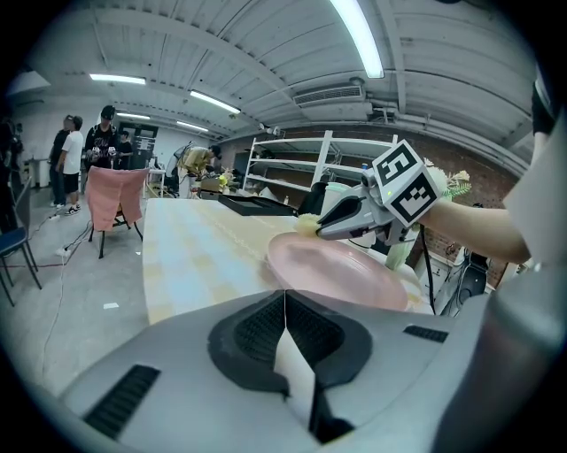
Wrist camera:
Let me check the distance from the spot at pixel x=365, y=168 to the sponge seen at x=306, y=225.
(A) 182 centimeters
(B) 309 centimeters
(A)
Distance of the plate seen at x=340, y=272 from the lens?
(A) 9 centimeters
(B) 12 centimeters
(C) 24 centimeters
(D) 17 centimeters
(C)
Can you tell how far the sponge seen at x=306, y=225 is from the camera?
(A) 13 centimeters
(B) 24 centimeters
(B)
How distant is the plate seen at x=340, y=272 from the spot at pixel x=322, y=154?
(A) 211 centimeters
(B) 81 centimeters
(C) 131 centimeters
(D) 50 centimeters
(A)
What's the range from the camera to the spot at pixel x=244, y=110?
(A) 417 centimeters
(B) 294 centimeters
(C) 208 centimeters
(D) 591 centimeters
(B)
